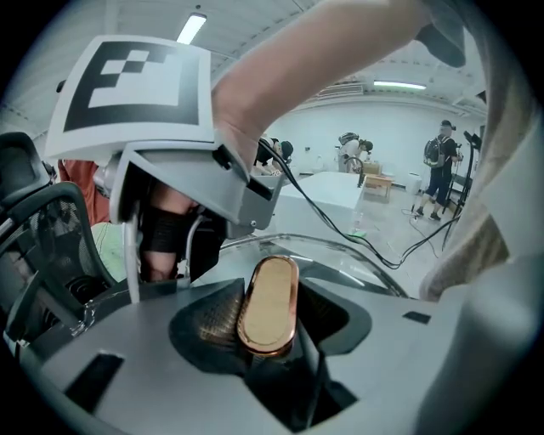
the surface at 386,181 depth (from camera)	1.84 m
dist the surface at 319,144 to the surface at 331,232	4.16 m
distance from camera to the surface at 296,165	4.85 m
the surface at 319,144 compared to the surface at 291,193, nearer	the surface at 291,193
